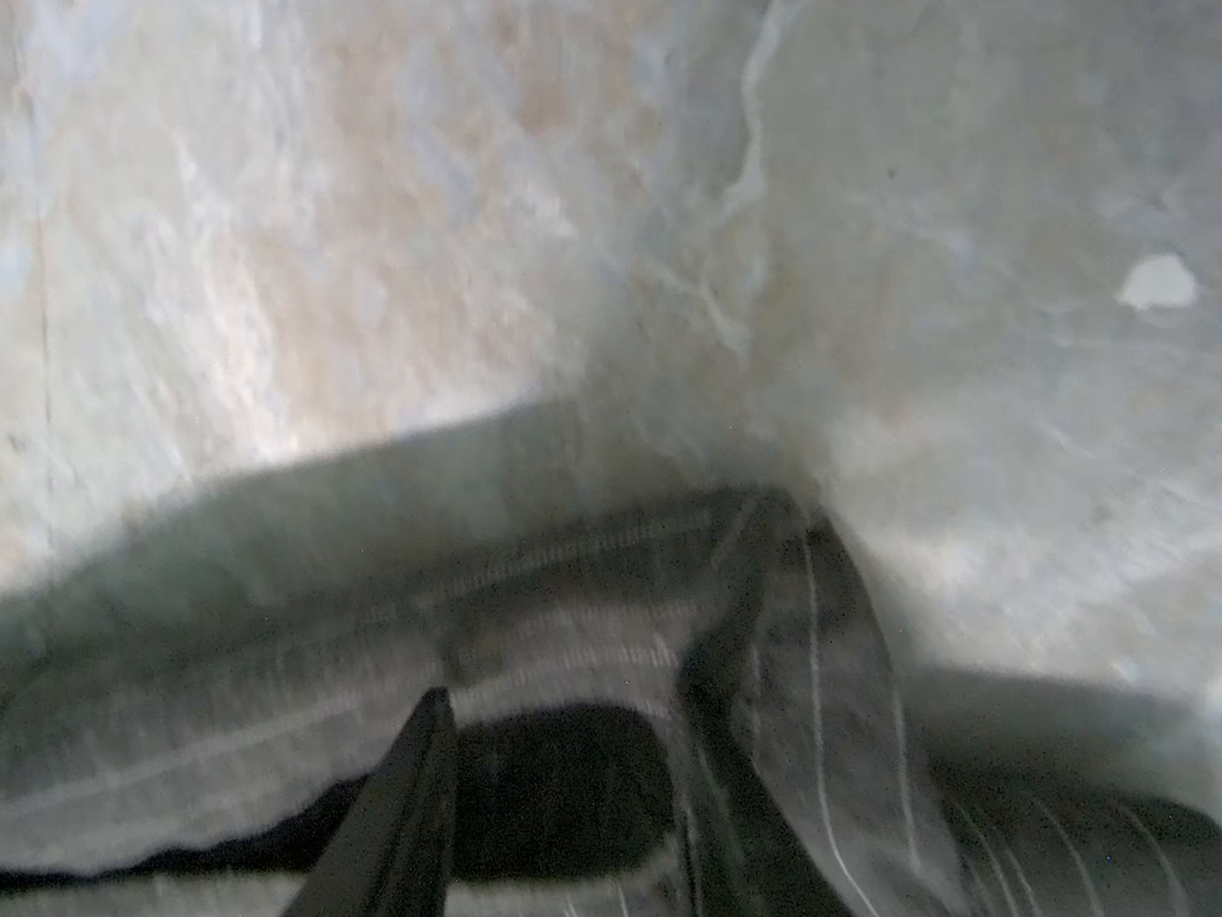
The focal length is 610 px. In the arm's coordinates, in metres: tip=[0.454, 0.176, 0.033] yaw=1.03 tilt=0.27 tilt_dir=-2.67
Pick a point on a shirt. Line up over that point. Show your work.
Shirt: at (561, 619)
Going straight down, the gripper lands at: (558, 686)
Gap right in the picture: about 0.001 m
Gap up in the picture: about 0.012 m
Picture right, in the arm's axes = (cos(yaw), sin(yaw)) = (cos(1.03), sin(1.03)) = (0.515, 0.857)
Picture up, in the arm's axes = (-sin(yaw), cos(yaw)) = (-0.857, 0.515)
Move = gap right * picture right + gap up * picture up = 0.001 * (0.515, 0.857) + 0.012 * (-0.857, 0.515) = (-0.010, 0.007) m
New position = tip + move = (0.454, 0.176) + (-0.010, 0.007) = (0.444, 0.183) m
Length of the move = sqrt((-0.010)^2 + 0.007^2) = 0.012 m
Lined up to begin with (within 0.02 m)? 0.012 < 0.02, so yes
